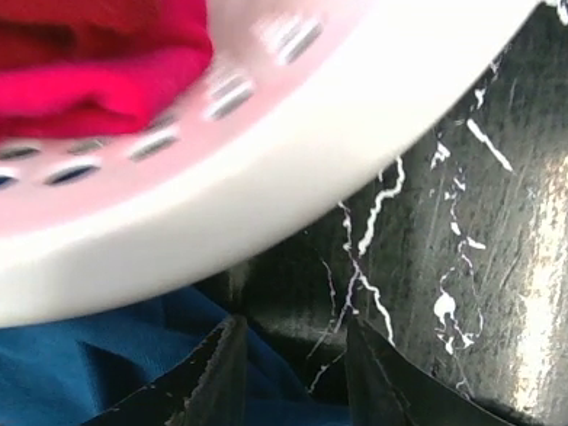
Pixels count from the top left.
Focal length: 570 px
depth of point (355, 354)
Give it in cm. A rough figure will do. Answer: approximately 14 centimetres
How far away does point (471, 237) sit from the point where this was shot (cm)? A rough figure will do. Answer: approximately 15 centimetres
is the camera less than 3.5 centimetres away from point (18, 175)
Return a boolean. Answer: false
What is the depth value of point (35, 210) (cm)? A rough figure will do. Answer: approximately 6 centimetres
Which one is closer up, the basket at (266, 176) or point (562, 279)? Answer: the basket at (266, 176)
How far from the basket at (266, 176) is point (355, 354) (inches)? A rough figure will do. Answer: approximately 4 inches
